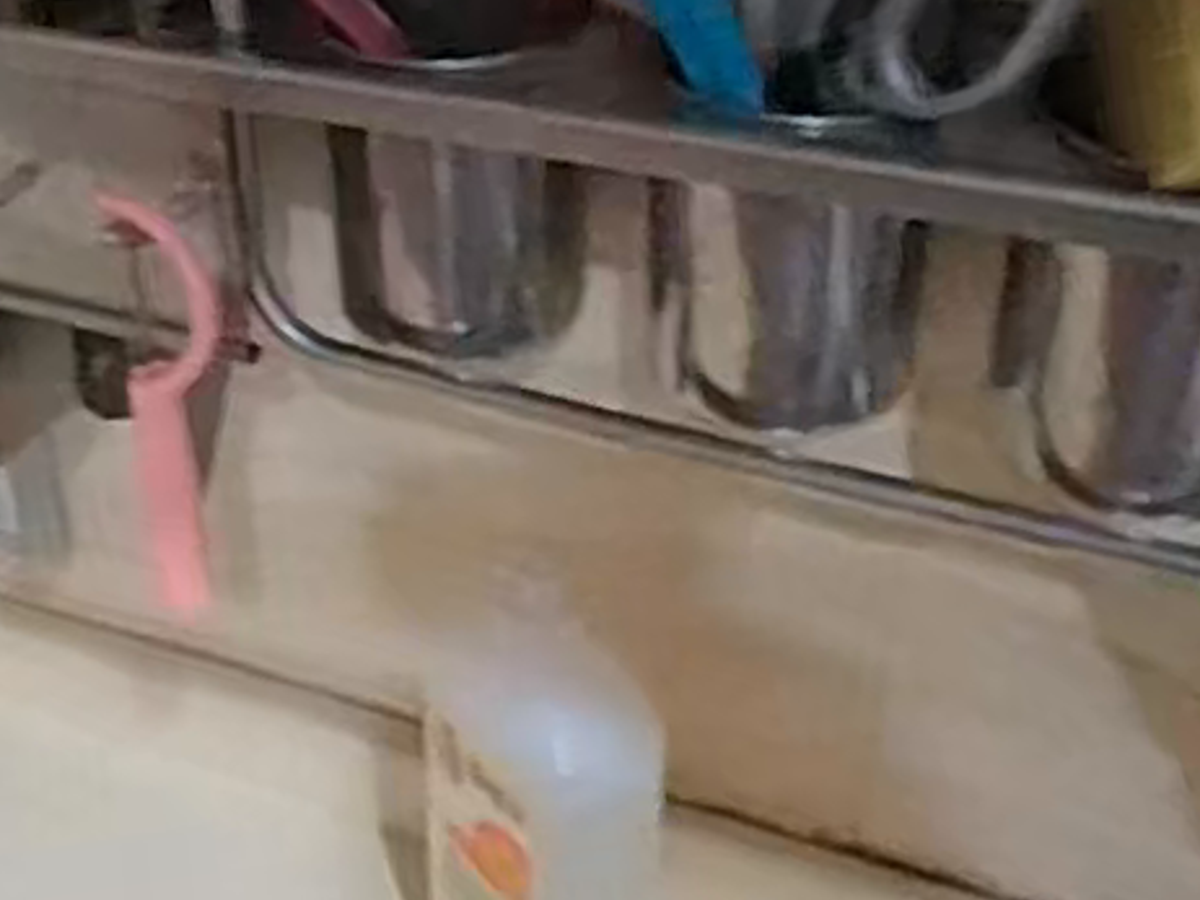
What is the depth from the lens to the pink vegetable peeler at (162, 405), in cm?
53.4
